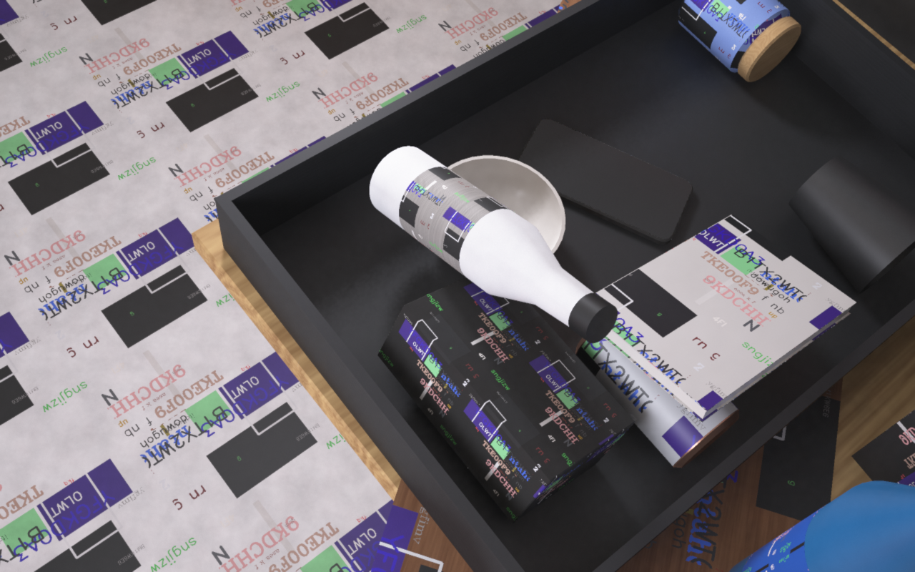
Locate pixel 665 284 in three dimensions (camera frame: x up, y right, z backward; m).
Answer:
(0.001, 0.162, -0.768)

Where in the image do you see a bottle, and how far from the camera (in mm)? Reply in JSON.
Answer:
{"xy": [484, 240], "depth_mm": 702}

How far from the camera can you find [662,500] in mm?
762

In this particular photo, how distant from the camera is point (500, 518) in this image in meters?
0.741

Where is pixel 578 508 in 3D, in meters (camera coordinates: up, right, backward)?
(-0.169, 0.092, -0.751)

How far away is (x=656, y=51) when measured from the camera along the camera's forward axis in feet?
3.245

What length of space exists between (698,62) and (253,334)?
108.3 centimetres

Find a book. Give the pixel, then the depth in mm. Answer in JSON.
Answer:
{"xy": [720, 314], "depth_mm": 751}

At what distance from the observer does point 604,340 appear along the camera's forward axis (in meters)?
0.758

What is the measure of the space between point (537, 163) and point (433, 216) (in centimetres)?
19.2

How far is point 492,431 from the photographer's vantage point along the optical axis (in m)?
0.690

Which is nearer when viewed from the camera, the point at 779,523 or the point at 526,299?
the point at 526,299

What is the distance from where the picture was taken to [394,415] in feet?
2.277

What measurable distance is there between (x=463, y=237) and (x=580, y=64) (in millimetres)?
333

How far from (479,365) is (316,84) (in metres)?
1.530

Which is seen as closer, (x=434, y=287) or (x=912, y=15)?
(x=434, y=287)

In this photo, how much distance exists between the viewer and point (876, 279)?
0.881 m

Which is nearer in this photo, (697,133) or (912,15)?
(697,133)

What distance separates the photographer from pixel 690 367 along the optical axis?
70.9 centimetres
